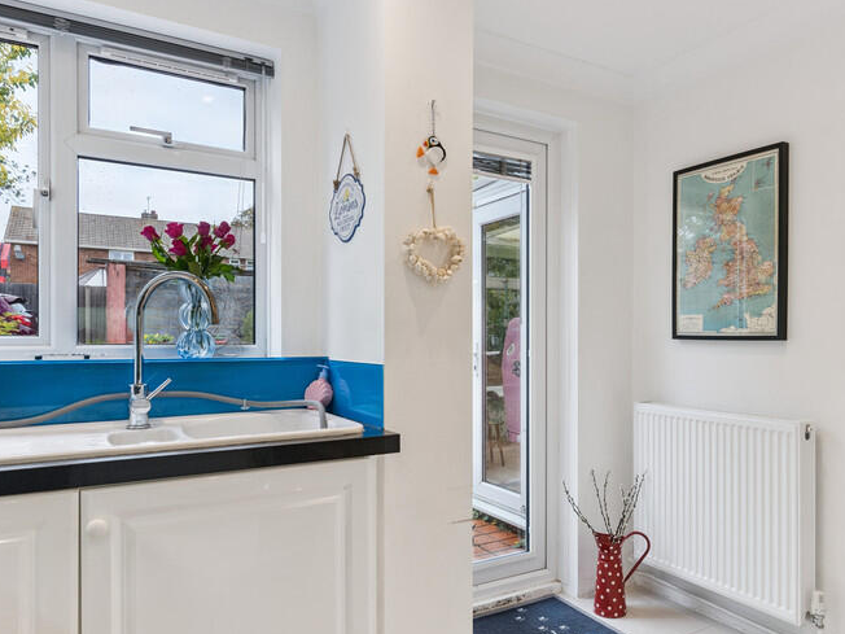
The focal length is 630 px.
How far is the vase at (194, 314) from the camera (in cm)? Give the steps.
Opposite edges: (193, 281), (196, 358)
Physical size: about 23.9 cm
Size in the image = sqrt((196 - 193)^2 + (358 - 281)^2) = 77 px
Distance = focal length * physical size / size in the image = 630 * 23.9 / 77 = 195.5 cm
